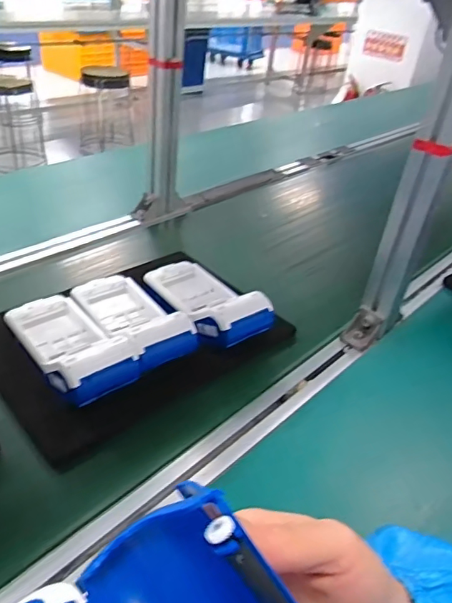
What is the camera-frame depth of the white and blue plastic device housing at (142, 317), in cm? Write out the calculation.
Edges: (101, 278), (177, 358)
Real size across the view ≈ 13.6 cm
Apparent size = √((177 - 101)² + (358 - 278)²) = 110 px
Focal length ≈ 490 px
Depth = focal length · real size / apparent size = 490 · 13.6 / 110 = 60.6 cm
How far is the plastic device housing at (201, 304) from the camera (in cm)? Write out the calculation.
Edges: (143, 274), (268, 330)
Real size across the view ≈ 18.1 cm
Apparent size = √((268 - 143)² + (330 - 274)²) = 137 px
Depth = focal length · real size / apparent size = 490 · 18.1 / 137 = 64.7 cm
